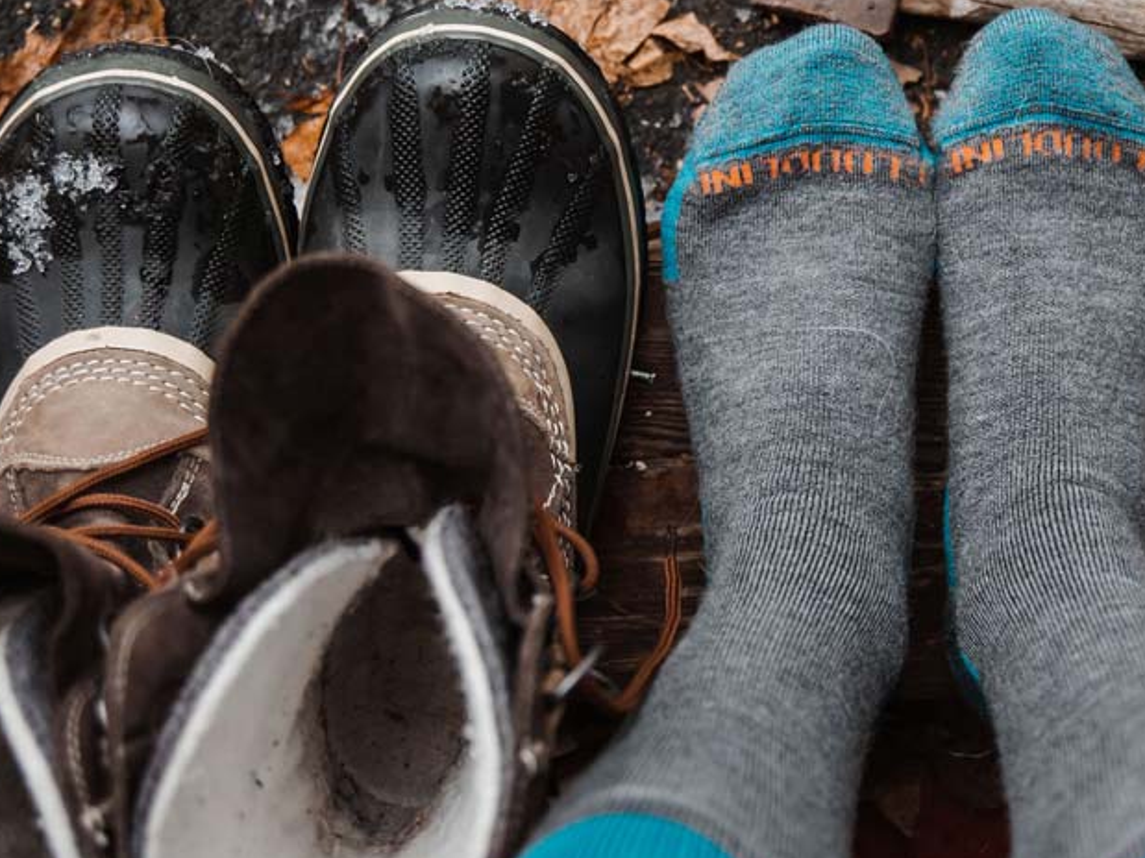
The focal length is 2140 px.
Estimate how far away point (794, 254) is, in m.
0.815
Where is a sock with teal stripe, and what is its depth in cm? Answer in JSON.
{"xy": [1086, 526], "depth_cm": 71.2}
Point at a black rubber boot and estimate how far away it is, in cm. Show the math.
Pixel: (498, 202)
Edge pixels: (400, 21), (611, 452)
Size in pixels = √((611 − 400)² + (452 − 21)²) = 480 px
Physical size ≈ 18.4 cm
Depth = focal length × physical size / size in pixels = 2140 × 18.4 / 480 = 82.0 cm
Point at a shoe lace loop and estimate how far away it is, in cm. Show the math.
Pixel: (585, 585)
Edge pixels: (537, 505), (646, 696)
Size in pixels = √((646 − 537)² + (696 − 505)²) = 220 px
Physical size ≈ 6.9 cm
Depth = focal length × physical size / size in pixels = 2140 × 6.9 / 220 = 67.1 cm
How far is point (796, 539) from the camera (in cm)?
71.7
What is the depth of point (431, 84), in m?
0.822
